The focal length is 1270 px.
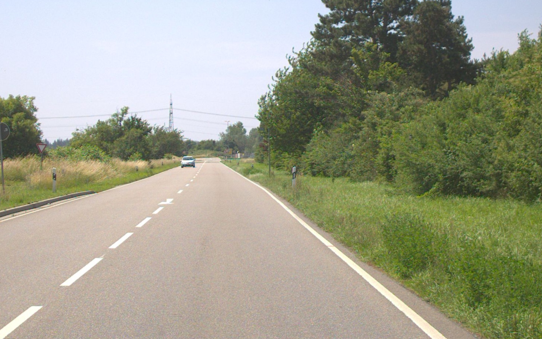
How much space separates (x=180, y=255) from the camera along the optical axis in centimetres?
1893

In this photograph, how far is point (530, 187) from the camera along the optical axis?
27.6m

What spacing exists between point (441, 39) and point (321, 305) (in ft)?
197

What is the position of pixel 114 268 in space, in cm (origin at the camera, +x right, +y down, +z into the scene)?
(-208, 131, 1687)

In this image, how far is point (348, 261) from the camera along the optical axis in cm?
1783

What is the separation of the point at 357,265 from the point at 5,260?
5.29 metres

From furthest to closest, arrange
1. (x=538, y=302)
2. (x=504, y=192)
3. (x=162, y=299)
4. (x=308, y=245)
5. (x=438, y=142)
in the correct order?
(x=438, y=142), (x=504, y=192), (x=308, y=245), (x=162, y=299), (x=538, y=302)

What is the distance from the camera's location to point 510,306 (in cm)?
1061

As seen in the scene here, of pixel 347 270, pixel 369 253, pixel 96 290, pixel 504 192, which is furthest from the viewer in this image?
pixel 504 192

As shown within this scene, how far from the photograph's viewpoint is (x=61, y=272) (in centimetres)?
1638

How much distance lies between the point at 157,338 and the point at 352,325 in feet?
5.93

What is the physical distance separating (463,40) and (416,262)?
56.9 m

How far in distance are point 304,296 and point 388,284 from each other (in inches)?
72.6

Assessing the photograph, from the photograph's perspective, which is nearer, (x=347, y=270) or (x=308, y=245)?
(x=347, y=270)

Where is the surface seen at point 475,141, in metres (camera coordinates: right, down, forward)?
(5.04, -0.68, 31.37)

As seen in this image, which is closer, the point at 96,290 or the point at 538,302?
the point at 538,302

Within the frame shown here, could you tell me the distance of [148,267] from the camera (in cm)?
1708

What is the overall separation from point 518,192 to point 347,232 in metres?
9.41

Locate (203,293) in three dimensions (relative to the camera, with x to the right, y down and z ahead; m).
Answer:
(-0.73, 1.34, 13.82)

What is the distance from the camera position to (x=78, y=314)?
12.1 meters

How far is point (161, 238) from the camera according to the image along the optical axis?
893 inches

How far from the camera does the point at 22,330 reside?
36.0 ft

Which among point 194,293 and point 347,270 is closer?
point 194,293
